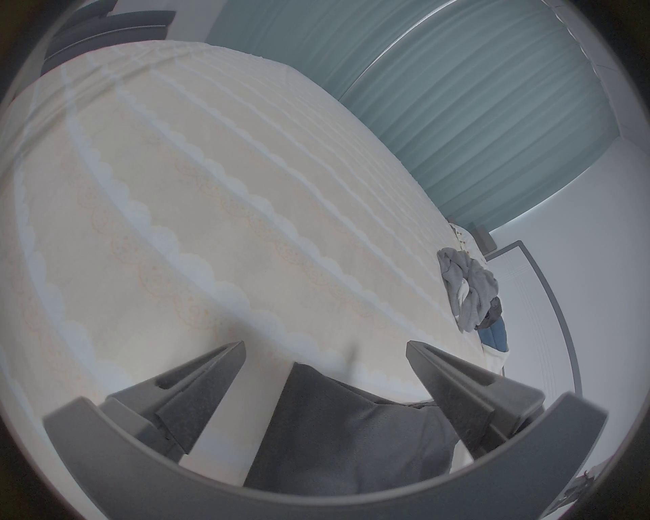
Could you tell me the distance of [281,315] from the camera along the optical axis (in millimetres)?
114

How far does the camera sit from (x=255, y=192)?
144 mm

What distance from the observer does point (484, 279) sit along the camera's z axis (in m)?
0.35

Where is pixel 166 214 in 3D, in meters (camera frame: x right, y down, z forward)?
(-0.104, -0.031, 0.090)

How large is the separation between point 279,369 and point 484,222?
1968 millimetres

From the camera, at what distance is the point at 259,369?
0.09 metres

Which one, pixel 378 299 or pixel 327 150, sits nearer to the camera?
pixel 378 299

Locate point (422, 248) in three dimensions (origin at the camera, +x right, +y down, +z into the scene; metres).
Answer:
(0.222, -0.026, 0.364)

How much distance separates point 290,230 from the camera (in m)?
0.15

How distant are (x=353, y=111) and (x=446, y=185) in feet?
3.05

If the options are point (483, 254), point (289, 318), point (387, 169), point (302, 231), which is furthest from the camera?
point (483, 254)

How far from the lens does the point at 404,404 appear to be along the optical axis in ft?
0.46

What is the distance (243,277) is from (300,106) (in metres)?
0.44

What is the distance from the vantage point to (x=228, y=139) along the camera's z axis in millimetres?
150

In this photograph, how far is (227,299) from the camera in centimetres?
9.7

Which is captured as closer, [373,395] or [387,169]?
[373,395]

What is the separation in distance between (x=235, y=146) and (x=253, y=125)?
0.230 ft

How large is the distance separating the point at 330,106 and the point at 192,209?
76.6 centimetres

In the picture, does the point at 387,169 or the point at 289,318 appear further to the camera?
the point at 387,169

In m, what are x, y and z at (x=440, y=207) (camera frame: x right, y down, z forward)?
(1.030, -0.468, 1.333)

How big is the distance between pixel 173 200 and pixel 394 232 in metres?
0.31

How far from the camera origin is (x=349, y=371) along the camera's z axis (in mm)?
125

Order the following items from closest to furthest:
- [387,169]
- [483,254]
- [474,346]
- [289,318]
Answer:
[289,318], [474,346], [387,169], [483,254]
